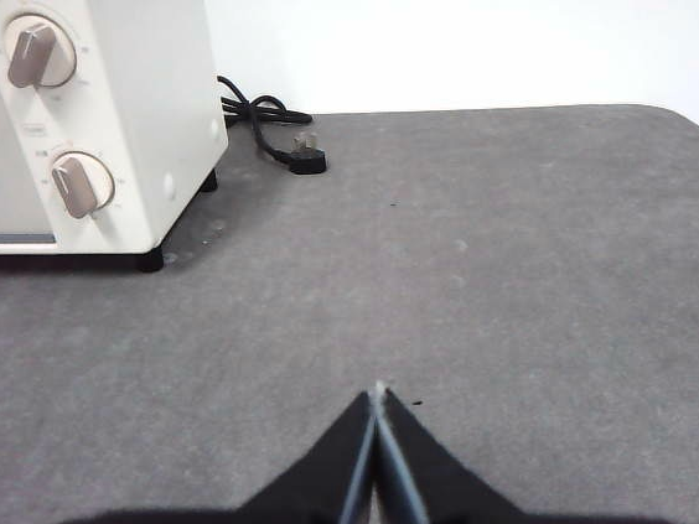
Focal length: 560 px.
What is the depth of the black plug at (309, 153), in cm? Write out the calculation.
Actual span ≈ 3.7 cm
Edges: (289, 153), (325, 153)
Span in the image = 325 - 289 = 36 px
Distance = focal length · actual span / span in the image = 560 · 3.7 / 36 = 57.6 cm
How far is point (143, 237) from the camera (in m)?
0.364
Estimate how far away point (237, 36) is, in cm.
67.4
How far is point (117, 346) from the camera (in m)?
0.332
